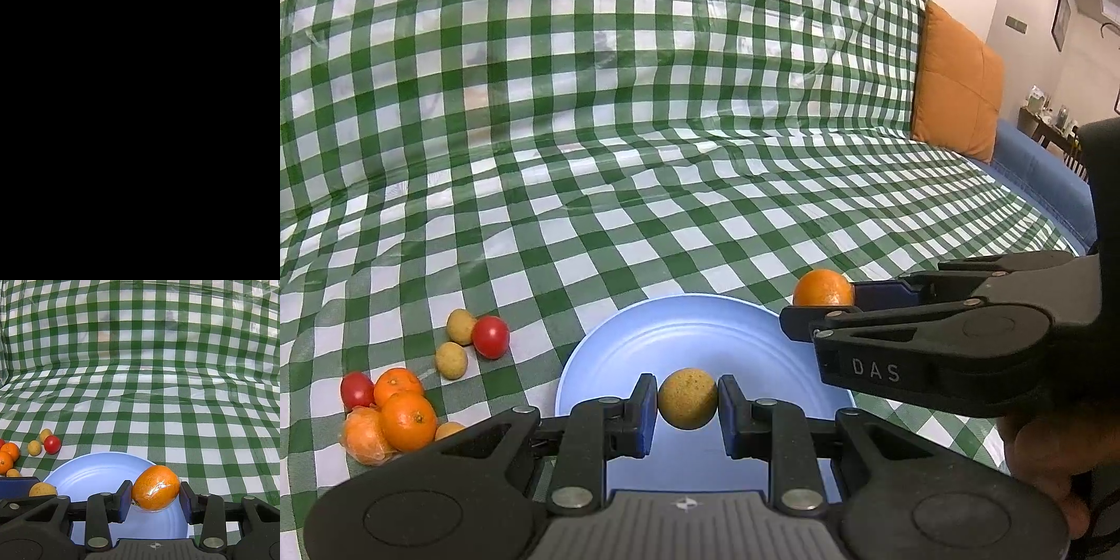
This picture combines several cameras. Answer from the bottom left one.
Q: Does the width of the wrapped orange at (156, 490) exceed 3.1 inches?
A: nope
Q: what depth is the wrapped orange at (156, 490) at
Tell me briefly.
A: Somewhere near 5.2 inches.
